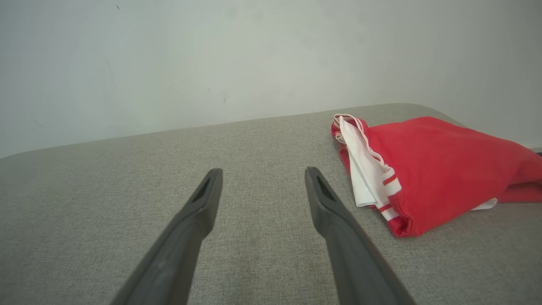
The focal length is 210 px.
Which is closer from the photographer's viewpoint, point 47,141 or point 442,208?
point 442,208

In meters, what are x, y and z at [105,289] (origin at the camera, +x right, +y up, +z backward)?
(-0.135, -0.113, -0.164)

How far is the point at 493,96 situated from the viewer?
0.552 meters

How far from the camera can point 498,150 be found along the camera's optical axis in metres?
0.208

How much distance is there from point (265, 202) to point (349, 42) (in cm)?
45.6

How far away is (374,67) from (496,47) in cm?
31.5

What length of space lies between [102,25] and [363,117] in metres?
0.612

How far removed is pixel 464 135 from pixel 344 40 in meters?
0.352

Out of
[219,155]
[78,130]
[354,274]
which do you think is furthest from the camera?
[78,130]

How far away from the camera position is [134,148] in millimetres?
354

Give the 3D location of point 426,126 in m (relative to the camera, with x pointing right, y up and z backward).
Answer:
(0.197, 0.032, -0.259)

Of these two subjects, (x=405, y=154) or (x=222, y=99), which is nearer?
(x=405, y=154)

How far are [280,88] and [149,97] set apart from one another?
0.350m

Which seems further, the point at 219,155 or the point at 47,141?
the point at 47,141

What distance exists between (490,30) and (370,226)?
25.23 inches

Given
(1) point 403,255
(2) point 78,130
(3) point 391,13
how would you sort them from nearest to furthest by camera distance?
(1) point 403,255 → (3) point 391,13 → (2) point 78,130

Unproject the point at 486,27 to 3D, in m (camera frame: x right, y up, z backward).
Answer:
(0.521, 0.300, -0.467)

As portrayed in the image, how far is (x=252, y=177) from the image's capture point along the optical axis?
0.254m

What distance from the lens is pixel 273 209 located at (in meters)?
0.211

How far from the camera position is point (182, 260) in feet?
0.213

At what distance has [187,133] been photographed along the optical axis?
40.3cm

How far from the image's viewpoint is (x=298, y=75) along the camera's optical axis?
0.528 metres

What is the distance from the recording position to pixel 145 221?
0.213 metres
